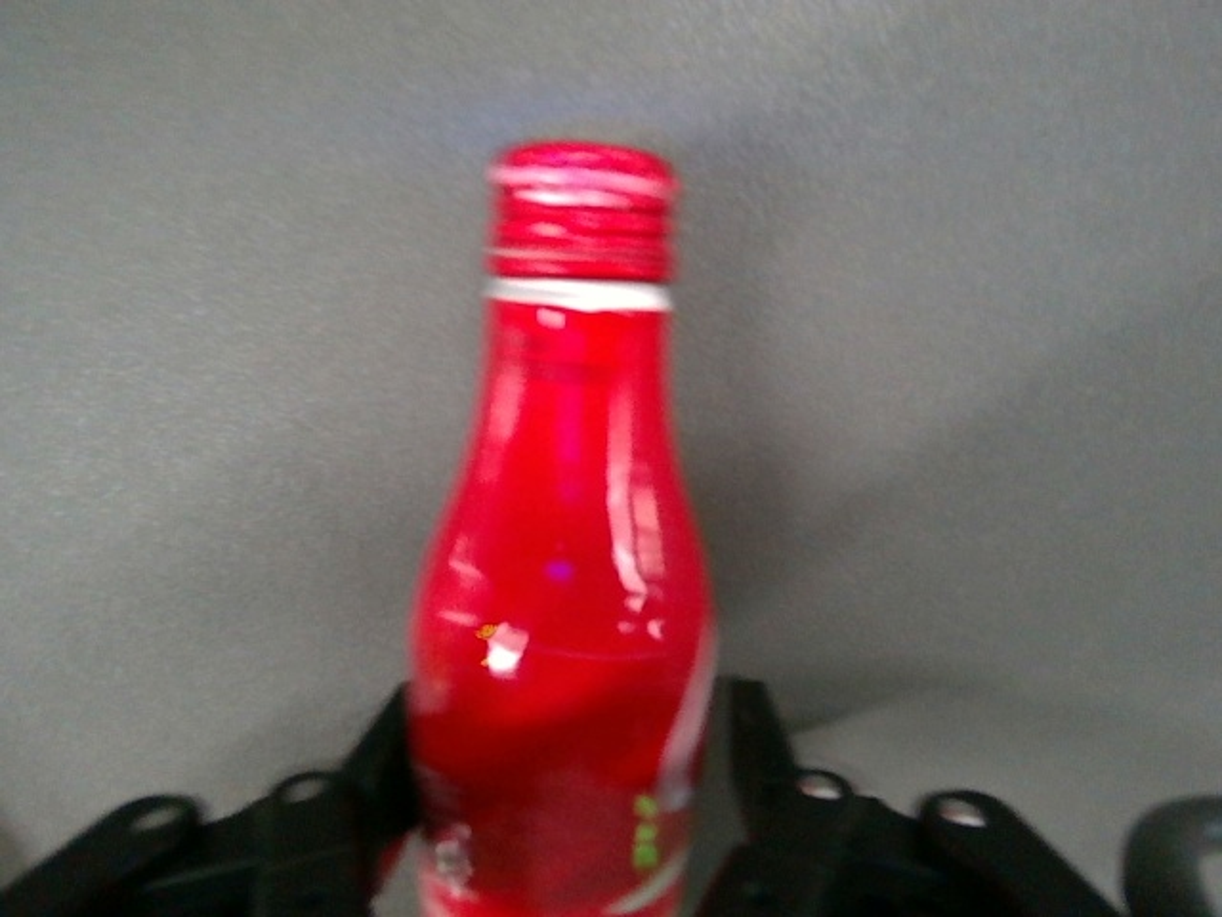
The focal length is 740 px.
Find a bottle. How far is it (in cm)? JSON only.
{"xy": [562, 640], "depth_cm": 11.5}
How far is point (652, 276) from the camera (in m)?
0.119
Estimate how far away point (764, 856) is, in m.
0.081
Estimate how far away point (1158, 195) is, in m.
0.129
